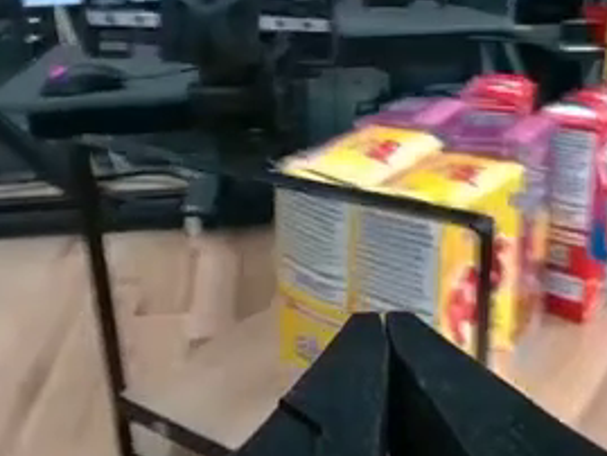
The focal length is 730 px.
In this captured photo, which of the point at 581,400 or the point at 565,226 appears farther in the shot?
the point at 565,226

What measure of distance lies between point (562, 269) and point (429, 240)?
0.179 meters

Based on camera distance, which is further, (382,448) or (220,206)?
(220,206)

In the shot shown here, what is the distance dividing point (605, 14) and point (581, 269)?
2165mm

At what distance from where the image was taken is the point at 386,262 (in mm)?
282

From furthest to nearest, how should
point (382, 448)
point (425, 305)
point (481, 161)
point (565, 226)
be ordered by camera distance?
1. point (565, 226)
2. point (481, 161)
3. point (425, 305)
4. point (382, 448)

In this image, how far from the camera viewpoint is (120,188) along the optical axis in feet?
2.753

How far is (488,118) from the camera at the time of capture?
0.366 m

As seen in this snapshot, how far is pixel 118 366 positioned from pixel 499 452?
33.4 centimetres

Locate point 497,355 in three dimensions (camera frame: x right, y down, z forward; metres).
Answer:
(0.092, 0.060, 0.343)

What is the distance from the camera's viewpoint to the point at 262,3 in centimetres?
53.2

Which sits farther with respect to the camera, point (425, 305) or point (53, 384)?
point (53, 384)

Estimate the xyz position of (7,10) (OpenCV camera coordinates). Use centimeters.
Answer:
(-123.1, -90.9, 305.6)

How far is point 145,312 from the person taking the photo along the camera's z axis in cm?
55.8

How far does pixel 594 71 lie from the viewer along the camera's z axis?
231.9 centimetres

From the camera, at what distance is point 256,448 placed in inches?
2.59

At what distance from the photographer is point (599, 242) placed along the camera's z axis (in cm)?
41.1

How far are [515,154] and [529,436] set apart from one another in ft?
0.934

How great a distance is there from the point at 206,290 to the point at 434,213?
349 mm

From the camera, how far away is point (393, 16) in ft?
3.895

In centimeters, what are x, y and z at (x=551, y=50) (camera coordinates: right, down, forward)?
(83.3, -59.4, 241.4)

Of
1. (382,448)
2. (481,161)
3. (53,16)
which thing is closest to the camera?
(382,448)

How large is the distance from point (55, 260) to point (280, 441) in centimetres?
63.3
